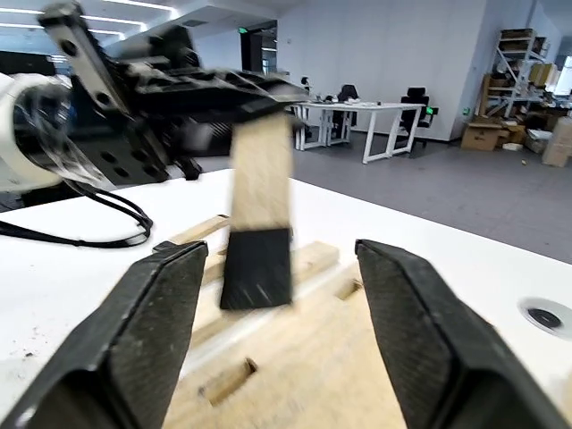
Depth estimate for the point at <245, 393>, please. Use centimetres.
The point at <245, 393> sits about 18.2 centimetres away.
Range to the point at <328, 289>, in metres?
Estimated at 0.281 metres.
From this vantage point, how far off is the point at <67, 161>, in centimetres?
Close to 16.8 centimetres.
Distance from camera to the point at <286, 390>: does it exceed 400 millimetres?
no
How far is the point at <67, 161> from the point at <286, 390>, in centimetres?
approx 20.4 centimetres
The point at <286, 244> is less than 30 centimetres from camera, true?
yes
